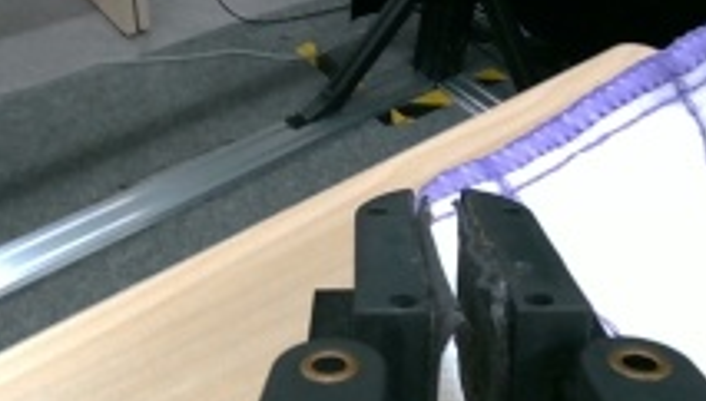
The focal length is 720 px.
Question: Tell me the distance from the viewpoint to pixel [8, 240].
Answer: Pixel [8, 240] sits about 1156 mm away.

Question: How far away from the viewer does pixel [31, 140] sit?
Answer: It's 1316 mm away.

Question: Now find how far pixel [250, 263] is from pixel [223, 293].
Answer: About 22 mm.

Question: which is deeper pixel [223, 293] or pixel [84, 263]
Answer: Pixel [84, 263] lies farther out.

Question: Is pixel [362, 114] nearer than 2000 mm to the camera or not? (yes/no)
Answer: yes

